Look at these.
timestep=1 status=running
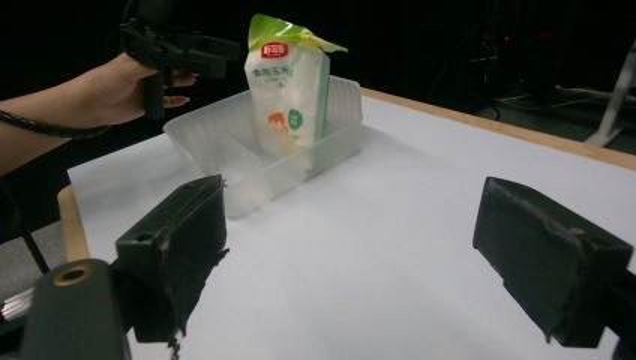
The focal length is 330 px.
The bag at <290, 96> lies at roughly 0.399 metres from the camera.
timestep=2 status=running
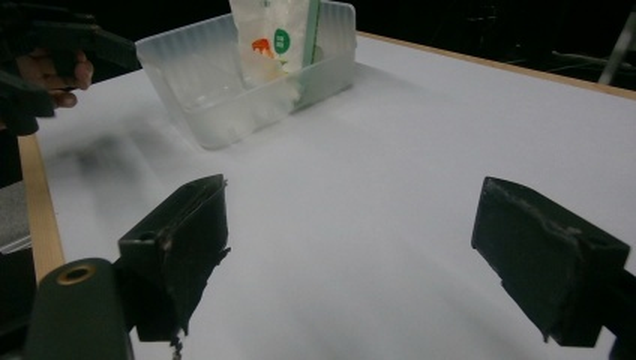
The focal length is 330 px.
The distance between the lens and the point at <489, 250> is 0.090 metres.
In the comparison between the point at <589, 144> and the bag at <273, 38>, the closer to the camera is the point at <589, 144>.
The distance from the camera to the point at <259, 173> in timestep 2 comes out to 0.308 metres.
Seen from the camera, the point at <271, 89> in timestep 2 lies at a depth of 0.339 metres.
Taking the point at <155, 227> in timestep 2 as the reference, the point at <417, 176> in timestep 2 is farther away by 0.213 metres.
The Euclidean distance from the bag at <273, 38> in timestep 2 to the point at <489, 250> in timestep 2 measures 0.338 metres.
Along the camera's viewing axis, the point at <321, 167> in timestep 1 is 0.424 metres out.
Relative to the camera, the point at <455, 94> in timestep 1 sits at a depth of 1.674 metres.
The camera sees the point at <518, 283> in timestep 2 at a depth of 0.079 metres.
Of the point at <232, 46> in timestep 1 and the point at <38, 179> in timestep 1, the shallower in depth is the point at <232, 46> in timestep 1.
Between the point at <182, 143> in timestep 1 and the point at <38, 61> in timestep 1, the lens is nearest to the point at <182, 143> in timestep 1.
